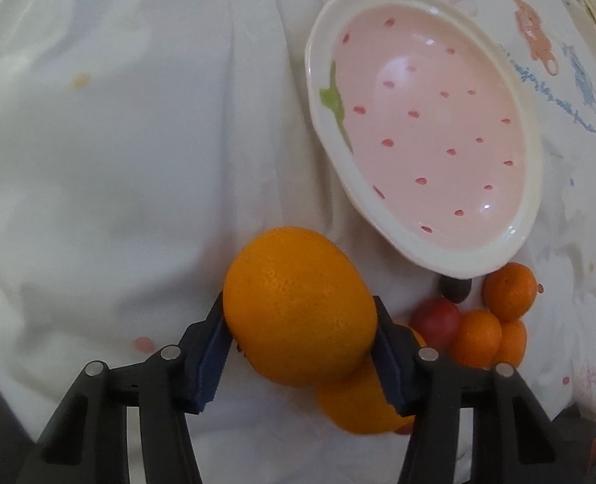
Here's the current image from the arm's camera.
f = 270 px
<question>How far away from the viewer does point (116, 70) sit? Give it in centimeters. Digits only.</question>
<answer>8.9</answer>
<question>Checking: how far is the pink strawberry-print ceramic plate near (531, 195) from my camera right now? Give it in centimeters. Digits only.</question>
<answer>15.1</answer>
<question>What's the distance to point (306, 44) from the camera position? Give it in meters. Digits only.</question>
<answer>0.123</answer>
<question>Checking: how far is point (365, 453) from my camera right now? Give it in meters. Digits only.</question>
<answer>0.140</answer>
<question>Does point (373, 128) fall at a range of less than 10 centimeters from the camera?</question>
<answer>nope</answer>
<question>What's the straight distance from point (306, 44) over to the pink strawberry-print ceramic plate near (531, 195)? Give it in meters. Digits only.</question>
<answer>0.192</answer>
